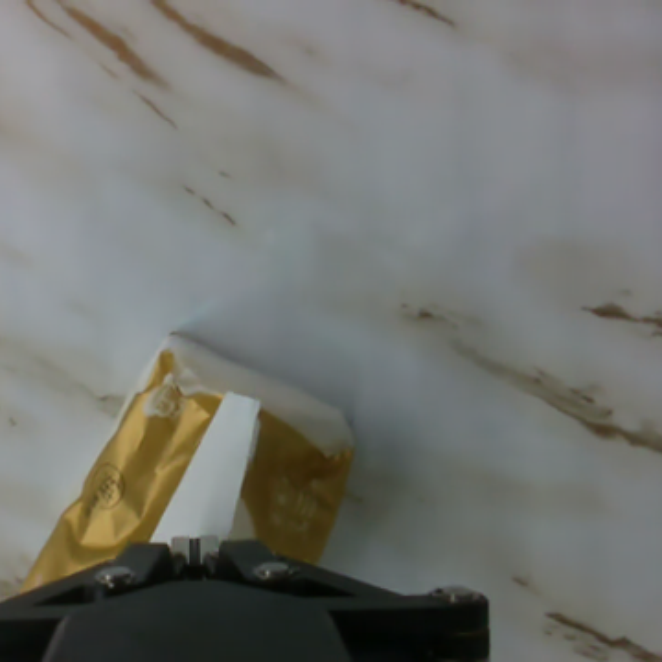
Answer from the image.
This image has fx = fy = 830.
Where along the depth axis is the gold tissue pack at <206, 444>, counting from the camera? 26.6 centimetres.
